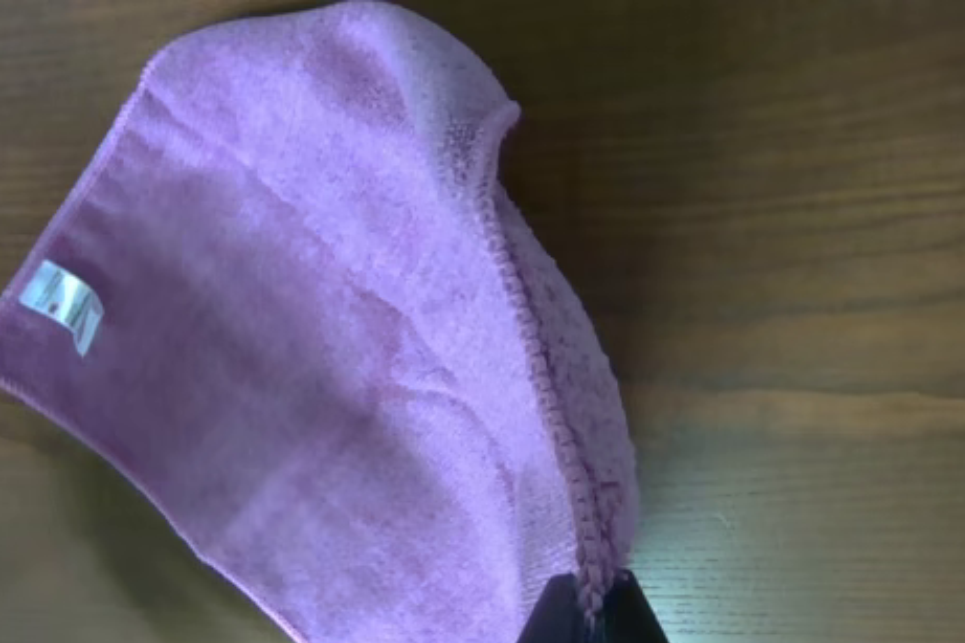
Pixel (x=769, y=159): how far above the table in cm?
0.0 cm
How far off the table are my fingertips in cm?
16.1 cm
